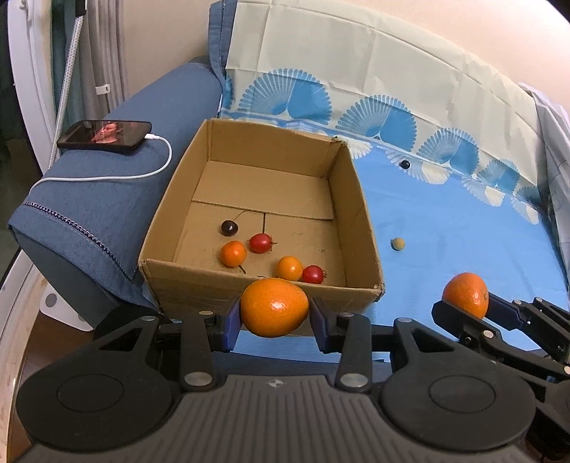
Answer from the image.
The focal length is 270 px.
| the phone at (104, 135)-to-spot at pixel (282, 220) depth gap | 15.2 cm |
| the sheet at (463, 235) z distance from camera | 57.2 cm |
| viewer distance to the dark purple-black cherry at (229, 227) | 41.6 cm |
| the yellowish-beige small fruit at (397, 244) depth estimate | 49.8 cm |
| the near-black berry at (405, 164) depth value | 71.3 cm |
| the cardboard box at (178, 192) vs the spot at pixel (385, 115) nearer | The cardboard box at (178, 192) |
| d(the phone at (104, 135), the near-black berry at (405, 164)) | 76.2 cm |
